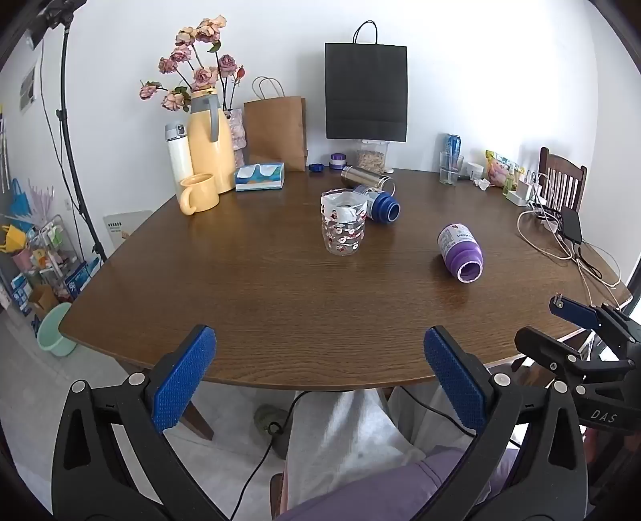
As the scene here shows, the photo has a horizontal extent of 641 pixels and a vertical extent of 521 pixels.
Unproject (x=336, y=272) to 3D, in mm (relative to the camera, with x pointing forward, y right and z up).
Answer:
(371, 27, -25)

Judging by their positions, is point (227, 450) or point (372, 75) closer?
point (372, 75)

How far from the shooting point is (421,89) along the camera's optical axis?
2.281ft

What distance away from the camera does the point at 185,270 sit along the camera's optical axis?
1.234 ft

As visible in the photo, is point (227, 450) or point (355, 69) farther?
point (227, 450)

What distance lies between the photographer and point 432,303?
1.025 feet

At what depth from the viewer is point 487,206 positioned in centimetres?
60.7

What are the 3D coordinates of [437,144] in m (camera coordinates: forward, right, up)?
(0.813, 0.462, 0.431)

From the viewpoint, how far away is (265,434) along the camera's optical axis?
748mm

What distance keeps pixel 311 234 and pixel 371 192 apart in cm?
14.7

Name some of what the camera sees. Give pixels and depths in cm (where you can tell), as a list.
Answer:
- yellow mug (198, 193): 54.1 cm
- brown wooden table (281, 304): 31.8 cm
- charger (571, 225)
- blue cup (383, 206): 46.1 cm
- purple cup (460, 247): 32.1 cm
- clear patterned glass (343, 227)

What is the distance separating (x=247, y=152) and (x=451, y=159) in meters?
0.737

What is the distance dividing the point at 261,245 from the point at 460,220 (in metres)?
0.461

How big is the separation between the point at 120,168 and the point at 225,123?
2.556 ft

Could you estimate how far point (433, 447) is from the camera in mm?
263

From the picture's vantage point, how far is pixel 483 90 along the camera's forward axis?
643 mm

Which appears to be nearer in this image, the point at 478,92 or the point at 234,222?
the point at 234,222

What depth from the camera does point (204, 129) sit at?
0.548 meters
